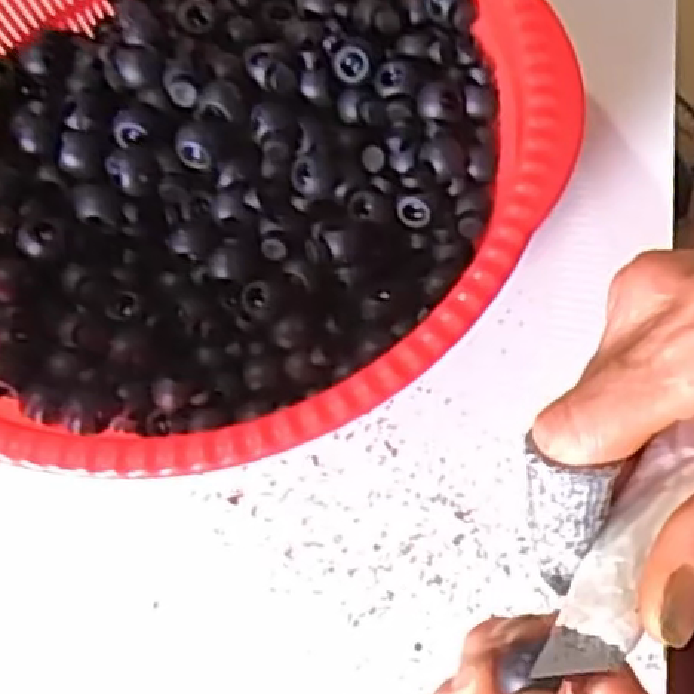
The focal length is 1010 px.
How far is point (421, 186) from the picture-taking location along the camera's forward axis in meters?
0.344

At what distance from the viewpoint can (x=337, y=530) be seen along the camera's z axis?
361 millimetres

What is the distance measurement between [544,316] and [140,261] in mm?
148

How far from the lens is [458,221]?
34.5 centimetres

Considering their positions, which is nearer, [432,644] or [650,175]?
[432,644]

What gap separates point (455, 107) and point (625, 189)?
9.6 centimetres

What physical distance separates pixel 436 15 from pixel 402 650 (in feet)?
0.721

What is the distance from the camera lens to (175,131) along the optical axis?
36.0 cm

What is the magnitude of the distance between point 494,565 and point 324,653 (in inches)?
2.60

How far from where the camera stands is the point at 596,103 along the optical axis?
418mm

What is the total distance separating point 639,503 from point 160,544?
0.639 ft

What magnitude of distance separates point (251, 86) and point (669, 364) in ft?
0.649

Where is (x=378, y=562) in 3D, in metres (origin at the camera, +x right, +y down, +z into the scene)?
(0.012, 0.076, 0.353)

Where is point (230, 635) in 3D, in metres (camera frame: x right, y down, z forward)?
(-0.040, 0.101, 0.352)

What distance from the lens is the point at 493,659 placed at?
0.230 meters

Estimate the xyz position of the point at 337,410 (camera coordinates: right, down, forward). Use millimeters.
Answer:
(-2, 18, 283)

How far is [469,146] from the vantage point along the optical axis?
0.348 metres

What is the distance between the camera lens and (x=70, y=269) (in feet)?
1.133

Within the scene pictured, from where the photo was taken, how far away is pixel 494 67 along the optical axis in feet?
1.148

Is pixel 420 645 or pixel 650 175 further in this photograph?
pixel 650 175

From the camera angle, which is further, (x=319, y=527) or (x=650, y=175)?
(x=650, y=175)
